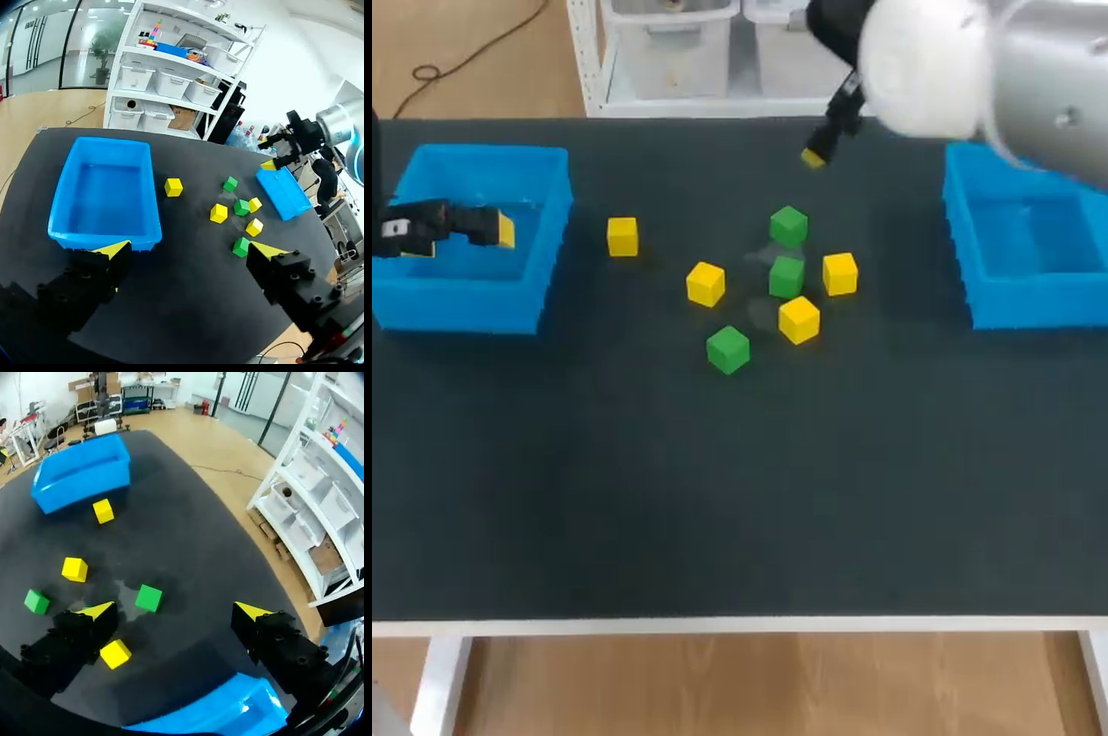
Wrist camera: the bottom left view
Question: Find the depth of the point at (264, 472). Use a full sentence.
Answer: Relative to the camera, the point at (264, 472) sits at a depth of 69.5 in.

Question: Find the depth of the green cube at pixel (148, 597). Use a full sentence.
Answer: Relative to the camera, the green cube at pixel (148, 597) sits at a depth of 8.0 in.

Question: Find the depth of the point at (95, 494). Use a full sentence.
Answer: Relative to the camera, the point at (95, 494) sits at a depth of 11.8 in.

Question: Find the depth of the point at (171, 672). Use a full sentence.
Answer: Relative to the camera, the point at (171, 672) sits at a depth of 7.3 in.

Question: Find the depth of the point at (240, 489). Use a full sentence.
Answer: Relative to the camera, the point at (240, 489) sits at a depth of 59.1 in.

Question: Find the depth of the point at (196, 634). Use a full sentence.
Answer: Relative to the camera, the point at (196, 634) sits at a depth of 8.5 in.

